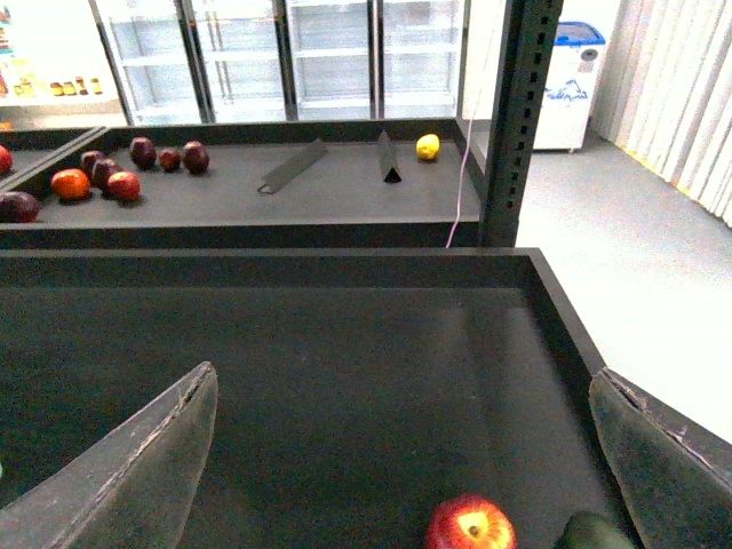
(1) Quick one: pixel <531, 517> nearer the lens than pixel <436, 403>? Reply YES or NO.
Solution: YES.
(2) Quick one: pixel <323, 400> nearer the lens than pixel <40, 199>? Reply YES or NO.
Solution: YES.
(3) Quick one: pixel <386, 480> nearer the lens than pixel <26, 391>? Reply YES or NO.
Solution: YES.
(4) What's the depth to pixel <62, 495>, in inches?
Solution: From the lens, pixel <62, 495> is about 2.5 in away.
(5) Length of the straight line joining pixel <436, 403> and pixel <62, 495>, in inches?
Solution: As the crow flies, pixel <436, 403> to pixel <62, 495> is 22.7 in.
